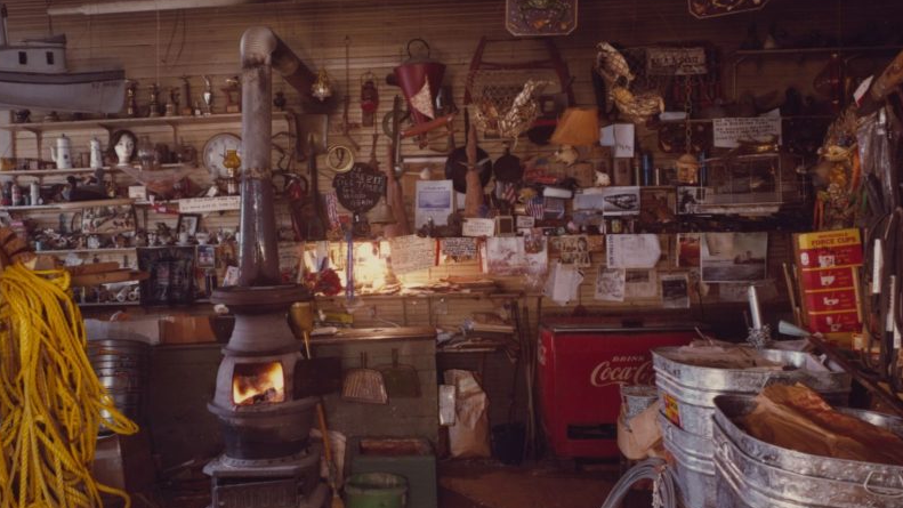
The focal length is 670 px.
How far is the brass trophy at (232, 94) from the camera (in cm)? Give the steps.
Edges: (231, 75), (231, 113)
Real size ≈ 40.0 cm
Size in the image = 113 − 75 = 38 px
Depth = focal length × real size / size in the image = 670 × 40.0 / 38 = 705.3 cm
